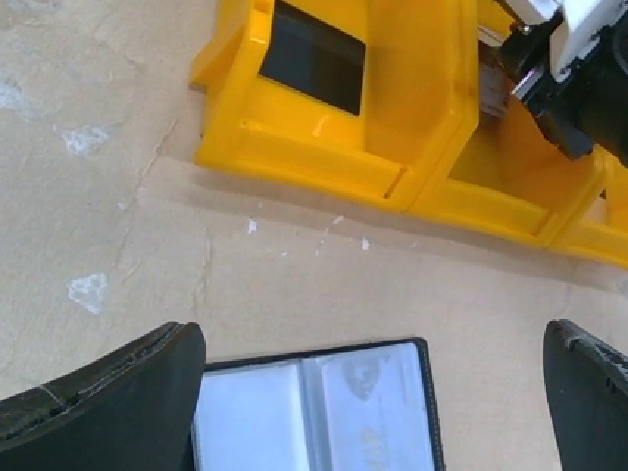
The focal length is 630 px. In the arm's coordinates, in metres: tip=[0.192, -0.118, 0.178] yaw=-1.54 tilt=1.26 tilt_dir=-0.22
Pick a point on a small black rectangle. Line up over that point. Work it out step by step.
Small black rectangle: at (314, 58)
Going straight down, the gripper lands at: (144, 389)
Error right in the picture ≈ 0.068 m
Error up in the picture ≈ 0.193 m
Picture right, in the arm's axes = (cos(yaw), sin(yaw)) = (cos(-1.54), sin(-1.54)) = (0.031, -1.000)
Picture up, in the arm's axes = (-sin(yaw), cos(yaw)) = (1.000, 0.031)
Move = error right * picture right + error up * picture up = 0.068 * (0.031, -1.000) + 0.193 * (1.000, 0.031) = (0.195, -0.062) m
Goal = tip + move = (0.192, -0.118) + (0.195, -0.062) = (0.387, -0.180) m
Length of the move = sqrt(0.195^2 + (-0.062)^2) = 0.205 m
Lined up before moving (within 0.02 m)? 0.205 >= 0.02, so no
